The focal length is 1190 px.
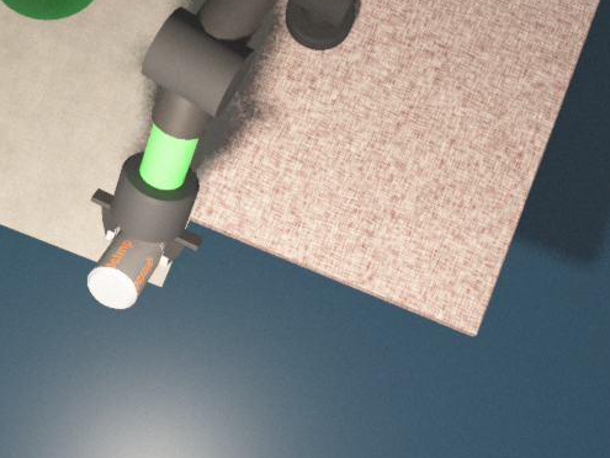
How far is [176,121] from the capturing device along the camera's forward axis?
3.562ft

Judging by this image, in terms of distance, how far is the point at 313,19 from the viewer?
156.8 cm

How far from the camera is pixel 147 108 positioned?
1.589 m

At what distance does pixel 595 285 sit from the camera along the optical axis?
7.525 feet

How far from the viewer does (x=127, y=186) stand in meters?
1.144

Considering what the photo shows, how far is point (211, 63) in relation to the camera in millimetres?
1037

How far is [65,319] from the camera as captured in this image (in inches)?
86.21

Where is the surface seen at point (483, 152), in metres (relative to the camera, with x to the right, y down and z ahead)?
(0.245, -0.105, 1.622)

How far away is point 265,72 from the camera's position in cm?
161.5

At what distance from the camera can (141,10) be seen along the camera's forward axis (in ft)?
5.296
